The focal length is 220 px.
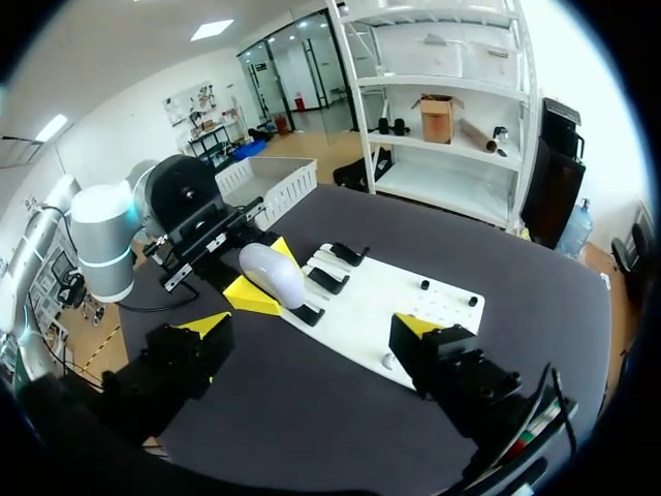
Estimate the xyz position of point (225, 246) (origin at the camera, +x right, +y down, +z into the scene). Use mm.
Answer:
(-92, 6, 207)

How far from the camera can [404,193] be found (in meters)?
1.521

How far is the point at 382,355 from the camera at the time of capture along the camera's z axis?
0.775 feet

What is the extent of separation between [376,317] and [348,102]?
3943mm

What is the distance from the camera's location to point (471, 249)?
317 mm

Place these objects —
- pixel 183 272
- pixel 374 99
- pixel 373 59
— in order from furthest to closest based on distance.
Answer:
pixel 374 99 → pixel 373 59 → pixel 183 272

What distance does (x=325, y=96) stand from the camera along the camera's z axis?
2.720m

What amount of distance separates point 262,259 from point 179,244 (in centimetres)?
10.3

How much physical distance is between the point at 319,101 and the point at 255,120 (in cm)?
238.3

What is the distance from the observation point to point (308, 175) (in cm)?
55.3

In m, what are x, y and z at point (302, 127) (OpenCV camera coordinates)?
(-0.318, -2.396, 4.177)

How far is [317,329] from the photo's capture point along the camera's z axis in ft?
0.941

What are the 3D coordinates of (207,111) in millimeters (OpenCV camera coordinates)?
(-2251, -2659, 3476)

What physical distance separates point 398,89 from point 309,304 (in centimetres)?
181.1

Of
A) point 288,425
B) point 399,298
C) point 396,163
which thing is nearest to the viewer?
point 288,425

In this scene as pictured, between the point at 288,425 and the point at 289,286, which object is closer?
the point at 289,286

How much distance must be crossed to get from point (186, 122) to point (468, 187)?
15.056 feet

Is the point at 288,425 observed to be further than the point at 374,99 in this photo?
No

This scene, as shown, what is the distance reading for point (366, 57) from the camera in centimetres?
226.6

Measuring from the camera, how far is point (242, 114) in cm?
405.7

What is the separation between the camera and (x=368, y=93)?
2422mm

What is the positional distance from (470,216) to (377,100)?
7.104ft

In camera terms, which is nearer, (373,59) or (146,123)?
(373,59)
